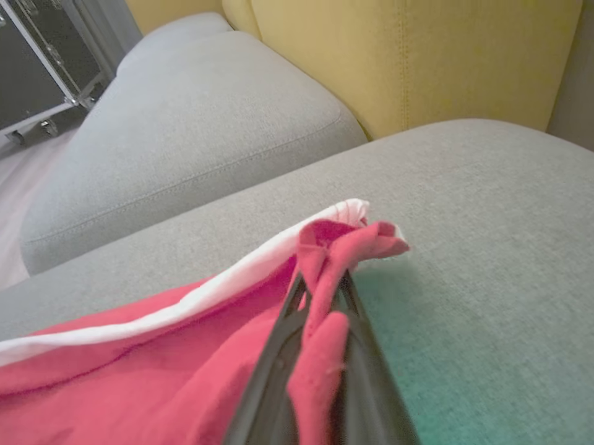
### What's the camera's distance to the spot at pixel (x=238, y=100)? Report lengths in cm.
55.2 centimeters

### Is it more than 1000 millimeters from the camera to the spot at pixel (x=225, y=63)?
no

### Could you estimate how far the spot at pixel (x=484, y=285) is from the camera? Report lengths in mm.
165 millimeters

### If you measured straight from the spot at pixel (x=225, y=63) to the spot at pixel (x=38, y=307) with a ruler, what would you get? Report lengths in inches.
26.3 inches

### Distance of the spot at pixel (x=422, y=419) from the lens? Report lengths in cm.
12.2 centimeters

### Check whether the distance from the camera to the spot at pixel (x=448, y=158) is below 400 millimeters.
yes

